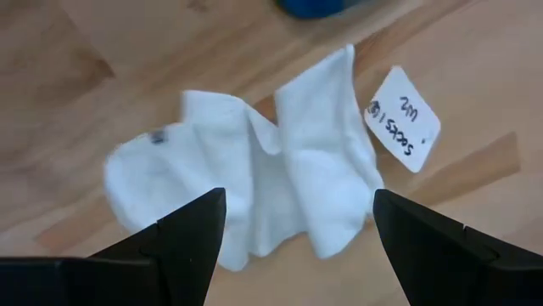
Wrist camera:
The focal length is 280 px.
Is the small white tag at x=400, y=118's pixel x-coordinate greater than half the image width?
yes
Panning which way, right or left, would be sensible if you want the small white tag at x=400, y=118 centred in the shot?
right
